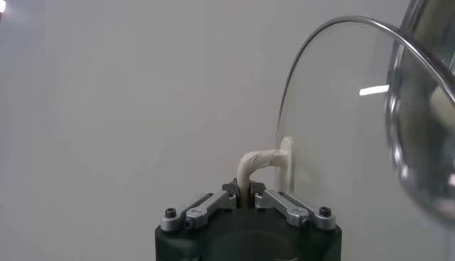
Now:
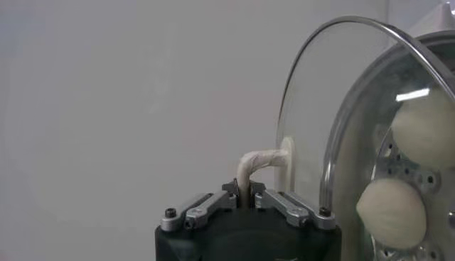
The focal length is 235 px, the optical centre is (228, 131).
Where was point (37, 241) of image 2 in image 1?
[116, 187]
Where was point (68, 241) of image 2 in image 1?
[140, 189]
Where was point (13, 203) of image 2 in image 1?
[98, 155]
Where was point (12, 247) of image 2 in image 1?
[98, 191]
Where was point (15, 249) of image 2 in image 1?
[100, 193]
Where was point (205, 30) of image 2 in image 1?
out of view
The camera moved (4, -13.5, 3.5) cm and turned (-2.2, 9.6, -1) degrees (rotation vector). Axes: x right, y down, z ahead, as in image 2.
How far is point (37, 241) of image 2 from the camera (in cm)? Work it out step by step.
Same point in image 1: (116, 187)
Lens distortion: small
With the camera's turn undone = (116, 187) rotated by (2.2, -9.6, 1) degrees = (63, 180)
Shift in y = 180 − 241 = -61 px
Pixels from centre = 180 − 131 = 49 px
Depth = (focal length × move down − pixels from centre × move ahead) / shift = (235 × (-13.5) − 49 × 3.5) / (-61) = (-3172.5 − 171.5) / (-61) = -3344 / (-61) = 54.8 cm
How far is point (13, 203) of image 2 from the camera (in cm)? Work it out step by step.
Same point in image 1: (98, 155)
Lens distortion: small
With the camera's turn undone = (98, 155) rotated by (2.2, -9.6, 1) degrees = (41, 145)
Shift in y = 145 − 203 = -58 px
Pixels from centre = 145 − 131 = 14 px
Depth = (focal length × move down − pixels from centre × move ahead) / shift = (235 × (-13.5) − 14 × 3.5) / (-58) = (-3172.5 − 49) / (-58) = -3221.5 / (-58) = 55.5 cm
